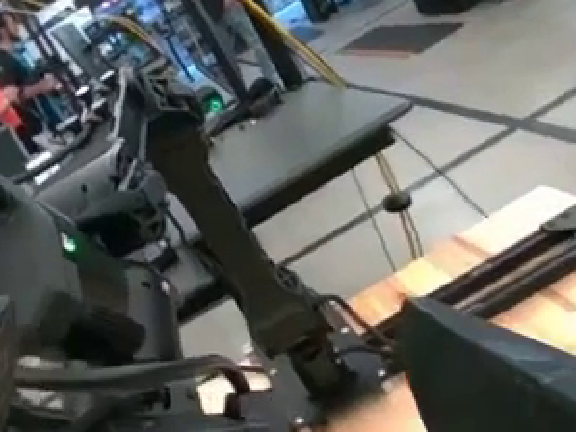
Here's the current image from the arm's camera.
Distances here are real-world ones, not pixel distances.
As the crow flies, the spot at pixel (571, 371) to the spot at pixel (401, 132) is 11.4 ft.
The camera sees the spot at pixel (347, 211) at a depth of 9.7 ft.
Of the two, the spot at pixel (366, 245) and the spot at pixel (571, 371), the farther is the spot at pixel (366, 245).
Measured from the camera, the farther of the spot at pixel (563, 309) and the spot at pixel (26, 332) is the spot at pixel (563, 309).
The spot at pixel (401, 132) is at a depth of 11.5 ft.
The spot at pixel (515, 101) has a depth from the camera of 10.5 ft.
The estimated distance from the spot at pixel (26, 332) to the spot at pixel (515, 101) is 10.6 ft.
